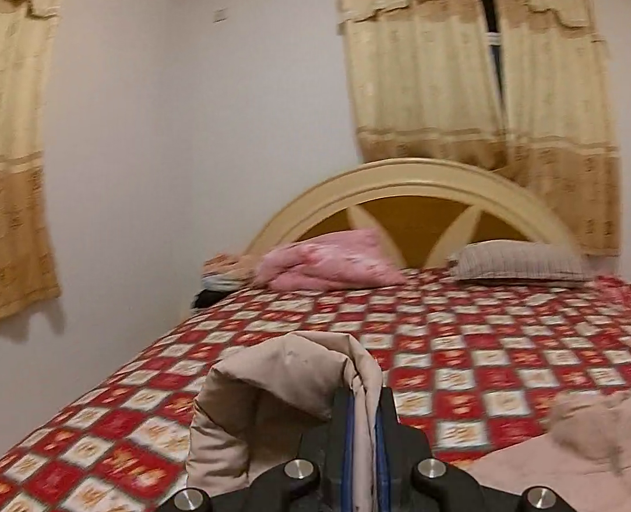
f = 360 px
I want to know how far pixel (164, 243) is from the camera.
[A] 378 cm
[B] 118 cm
[C] 211 cm
C
Work out how far pixel (247, 24) is from the camera's viewpoint.
[A] 185 cm
[B] 99 cm
[C] 53 cm
A
When you look at this photo, can you tell me which of the two, pixel (565, 108) or pixel (525, 314), is positioned farther away from the camera that took it?
[A] pixel (525, 314)
[B] pixel (565, 108)
B
Along the viewing direction, how far away is pixel (457, 189)?
[A] 164 cm
[B] 232 cm
A
What's the distance between pixel (247, 24) and pixel (525, 314)?
[A] 115 cm
[B] 215 cm
B
What distance is pixel (110, 173) from the camera at?
[A] 19 cm
[B] 39 cm
[C] 80 cm
[D] 167 cm
D
